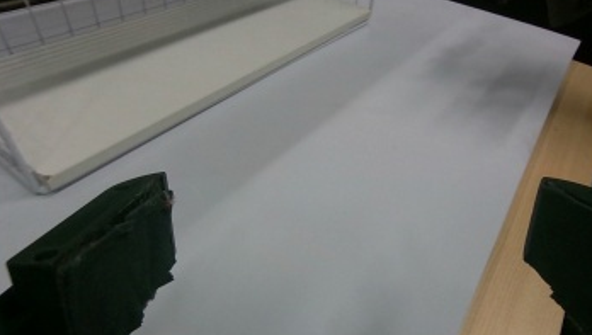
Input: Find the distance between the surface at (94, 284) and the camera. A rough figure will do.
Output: 0.06 m
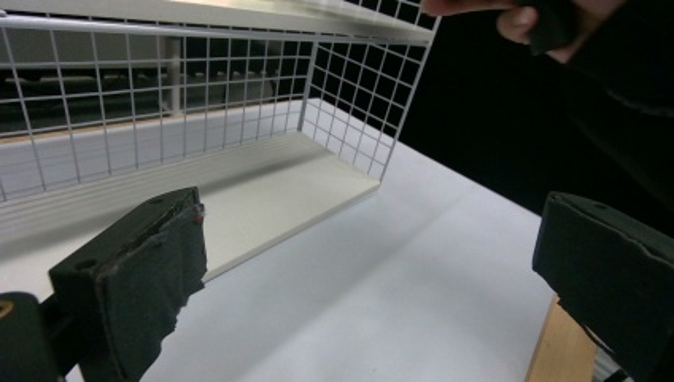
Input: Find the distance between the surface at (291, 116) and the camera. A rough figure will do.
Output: 0.56 m
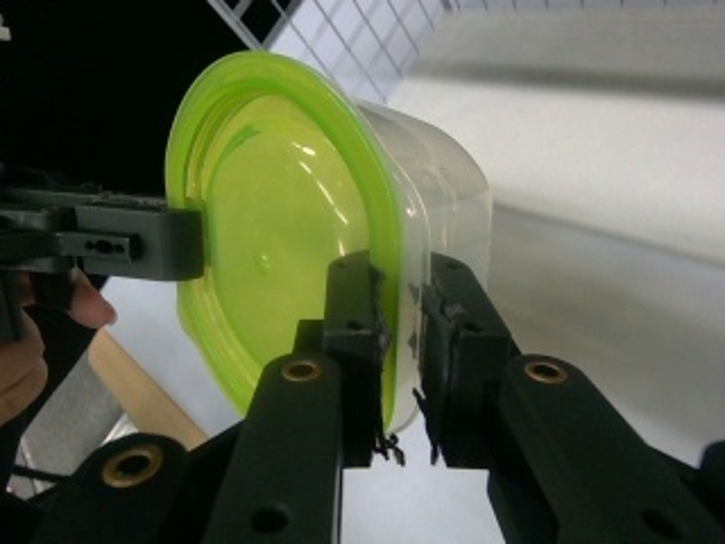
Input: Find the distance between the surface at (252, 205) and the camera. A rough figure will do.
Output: 0.15 m
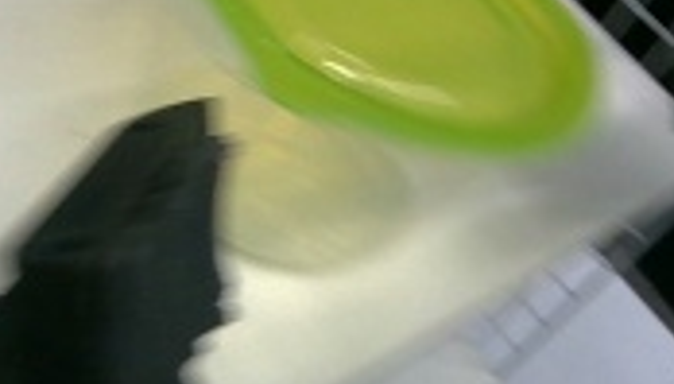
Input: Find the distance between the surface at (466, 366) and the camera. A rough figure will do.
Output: 0.45 m
